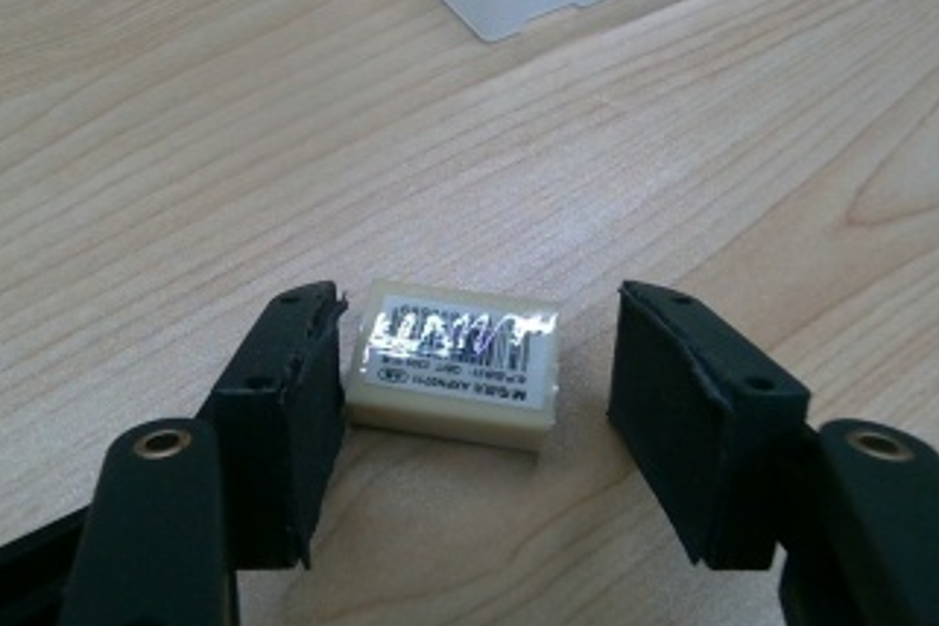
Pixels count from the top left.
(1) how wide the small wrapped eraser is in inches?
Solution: about 1.3 inches
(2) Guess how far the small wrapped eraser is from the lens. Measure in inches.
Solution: about 4.0 inches
